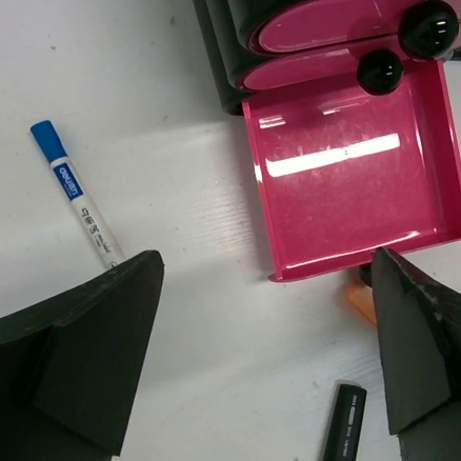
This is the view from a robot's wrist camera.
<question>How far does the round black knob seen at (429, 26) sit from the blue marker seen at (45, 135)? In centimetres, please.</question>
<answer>26.9 cm</answer>
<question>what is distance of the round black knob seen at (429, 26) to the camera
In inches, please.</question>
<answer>8.1 in, roughly.</answer>
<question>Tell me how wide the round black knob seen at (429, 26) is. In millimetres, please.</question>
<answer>Roughly 29 mm.</answer>
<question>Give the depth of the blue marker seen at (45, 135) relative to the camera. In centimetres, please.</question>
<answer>30.3 cm.</answer>
